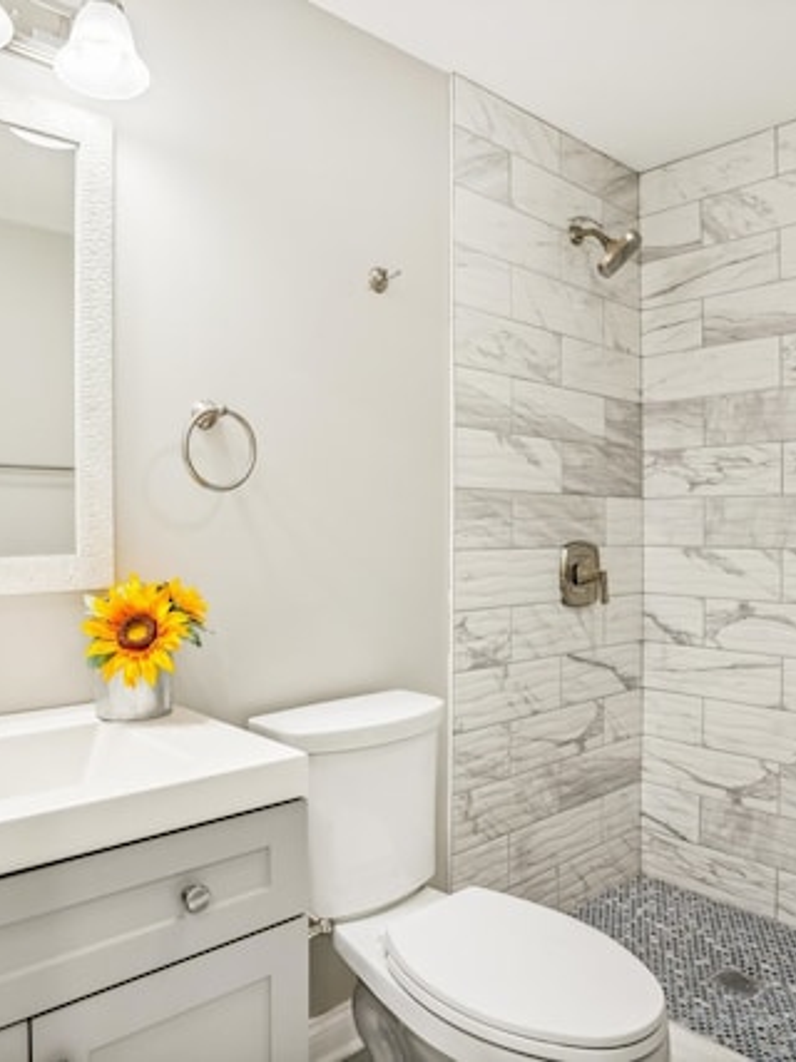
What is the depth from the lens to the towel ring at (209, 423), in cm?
169.3
